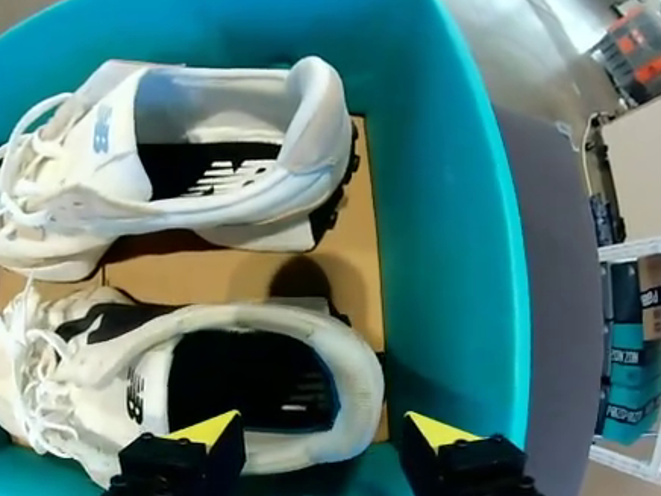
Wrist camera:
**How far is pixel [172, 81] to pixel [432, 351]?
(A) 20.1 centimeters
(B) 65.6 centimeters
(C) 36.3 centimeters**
A

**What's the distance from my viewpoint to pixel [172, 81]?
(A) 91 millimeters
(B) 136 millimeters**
B

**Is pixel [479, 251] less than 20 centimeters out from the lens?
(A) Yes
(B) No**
A

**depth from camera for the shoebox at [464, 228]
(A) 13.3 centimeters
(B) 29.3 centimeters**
A

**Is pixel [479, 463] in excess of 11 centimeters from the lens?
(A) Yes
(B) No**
B

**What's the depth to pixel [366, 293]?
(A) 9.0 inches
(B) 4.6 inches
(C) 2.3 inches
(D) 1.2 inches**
A

